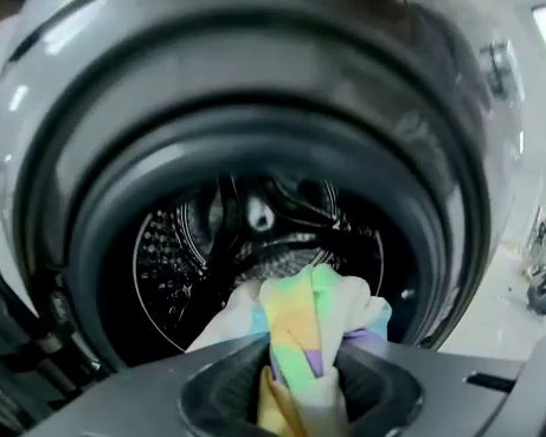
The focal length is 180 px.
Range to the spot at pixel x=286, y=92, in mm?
Somewhere near 76 mm.
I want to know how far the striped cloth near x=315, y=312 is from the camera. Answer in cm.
Close to 8.0 cm.
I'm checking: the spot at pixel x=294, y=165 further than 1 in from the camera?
yes
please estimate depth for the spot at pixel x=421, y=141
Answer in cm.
It's about 8.5 cm away.
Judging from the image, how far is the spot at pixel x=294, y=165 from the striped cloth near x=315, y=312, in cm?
It's about 7.6 cm.
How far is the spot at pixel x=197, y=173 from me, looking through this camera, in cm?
That's 8.9 cm.
